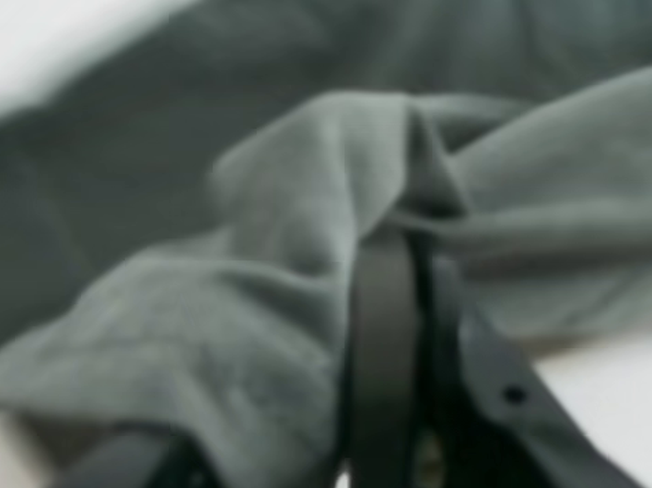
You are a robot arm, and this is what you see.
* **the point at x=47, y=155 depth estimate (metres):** 0.275
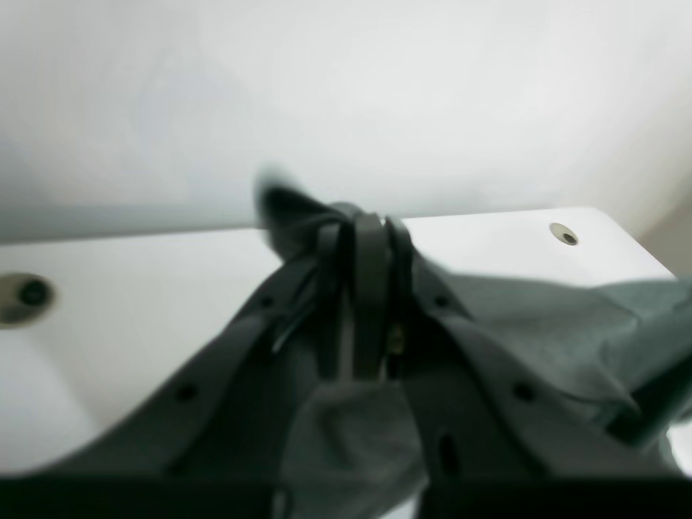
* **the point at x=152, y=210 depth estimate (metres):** 0.525
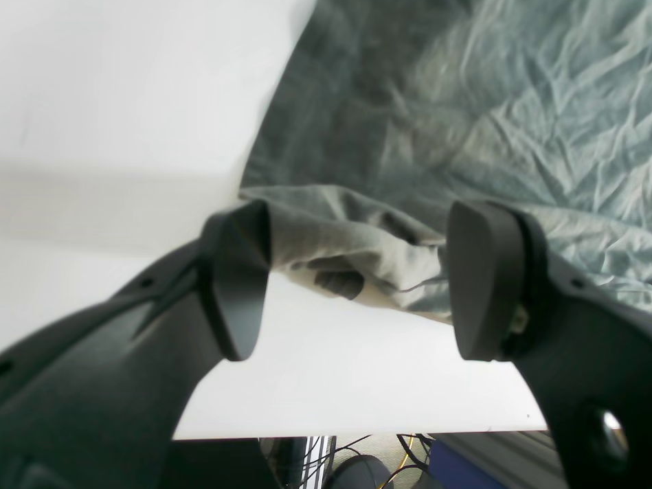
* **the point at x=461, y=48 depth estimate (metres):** 0.232
